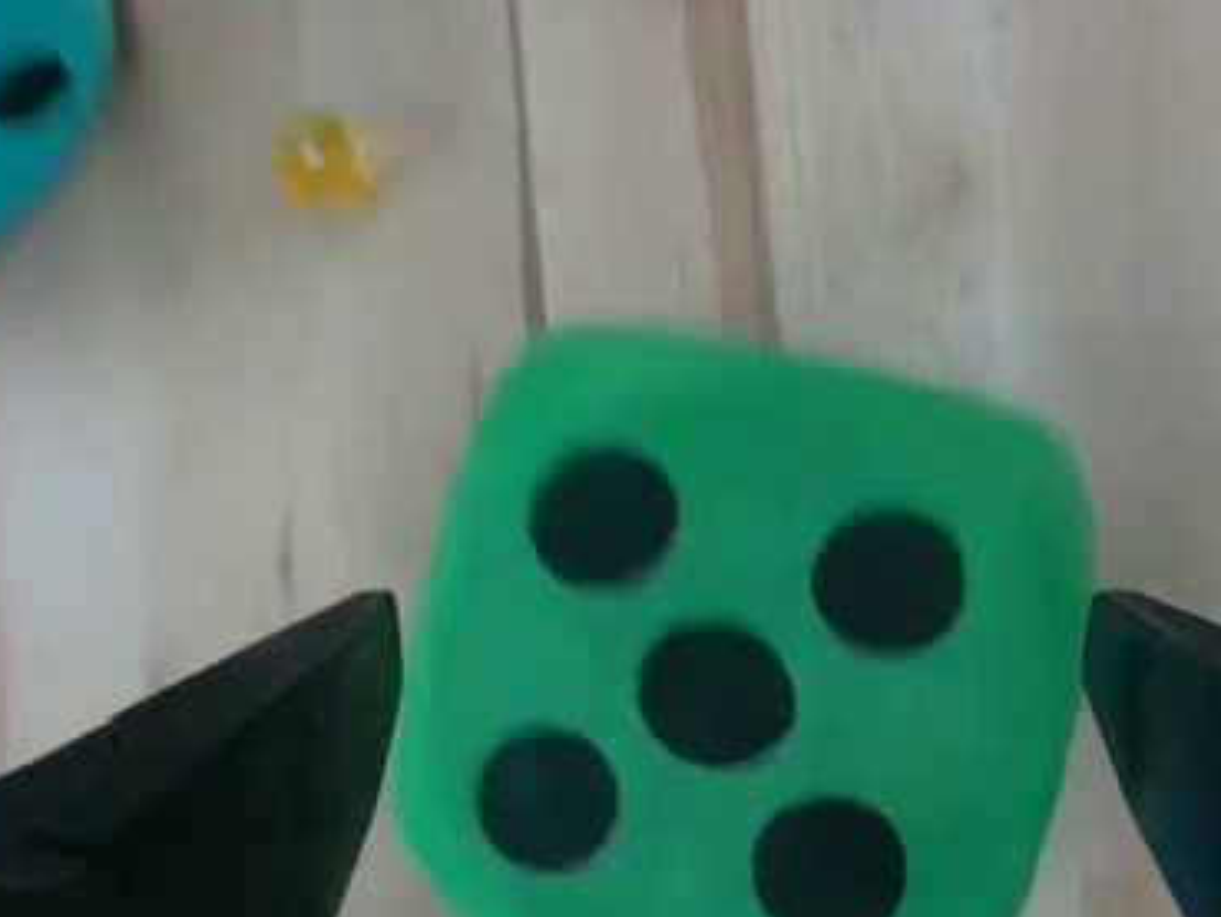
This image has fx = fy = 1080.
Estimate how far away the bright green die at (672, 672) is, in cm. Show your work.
Actual size ~ 7.1 cm
Edge pixels: (424, 617), (1063, 759)
Size in the image = sqrt((1063 - 424)**2 + (759 - 617)**2) = 655 px
Distance from the camera = focal length * actual size / size in the image = 1080 * 7.1 / 655 = 11.7 cm
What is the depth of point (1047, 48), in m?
0.193
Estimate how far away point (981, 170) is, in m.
0.194
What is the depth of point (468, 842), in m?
0.117
